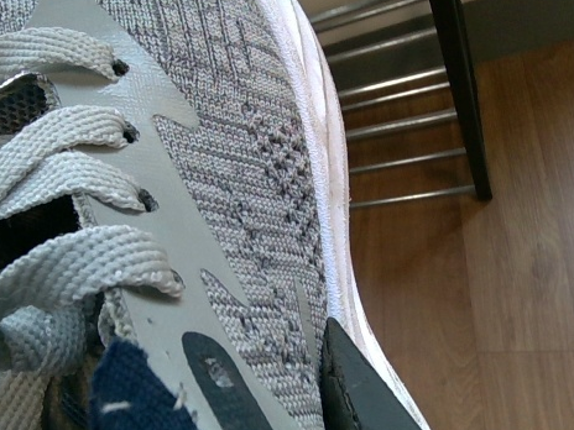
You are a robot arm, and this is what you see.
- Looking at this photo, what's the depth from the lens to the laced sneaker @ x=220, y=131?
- 3.5 in
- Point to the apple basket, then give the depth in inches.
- Not found
